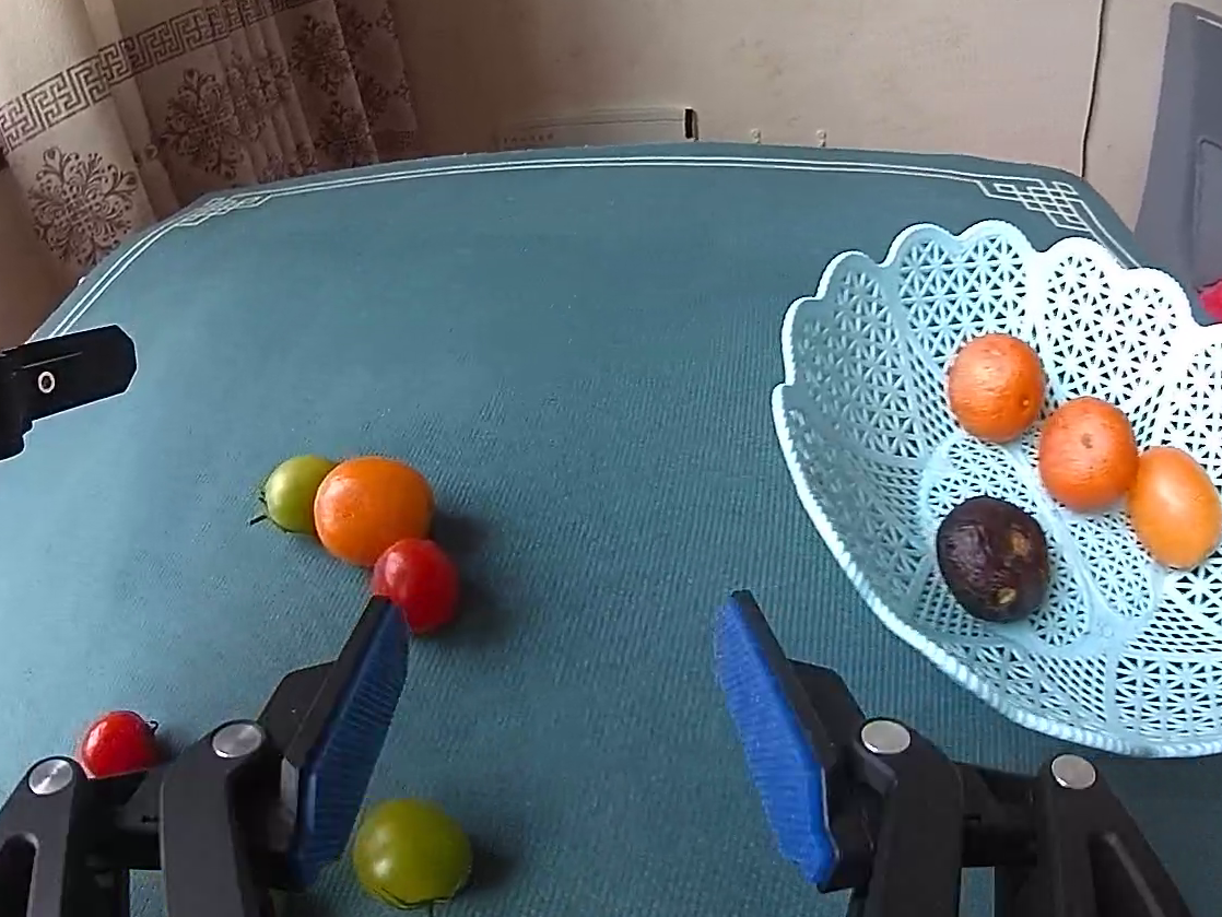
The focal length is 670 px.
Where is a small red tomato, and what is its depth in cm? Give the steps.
Pixel: (412, 569)
Endpoints: (385, 549), (452, 615)
Size in pixels = √((452 - 385)² + (615 - 549)²) = 94 px
Actual size ≈ 2.8 cm
Distance from the camera = focal length × actual size / size in pixels = 670 × 2.8 / 94 = 20.0 cm
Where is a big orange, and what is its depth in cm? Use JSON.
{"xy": [369, 505], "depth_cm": 21.0}
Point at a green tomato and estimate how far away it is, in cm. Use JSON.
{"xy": [412, 850], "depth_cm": 13.4}
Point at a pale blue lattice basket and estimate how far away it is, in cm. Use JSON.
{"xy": [880, 480], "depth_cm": 20.6}
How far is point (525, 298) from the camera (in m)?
0.33
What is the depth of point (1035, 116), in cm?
105.6
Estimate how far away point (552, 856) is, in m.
0.15
